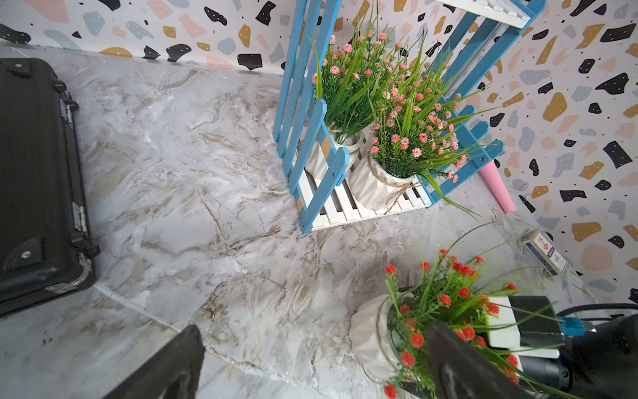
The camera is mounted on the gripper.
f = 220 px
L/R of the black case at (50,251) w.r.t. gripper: left
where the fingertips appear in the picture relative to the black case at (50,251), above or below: below
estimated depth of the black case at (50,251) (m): 0.205
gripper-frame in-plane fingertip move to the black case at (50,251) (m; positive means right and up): [-0.244, -0.038]
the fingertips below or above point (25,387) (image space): above
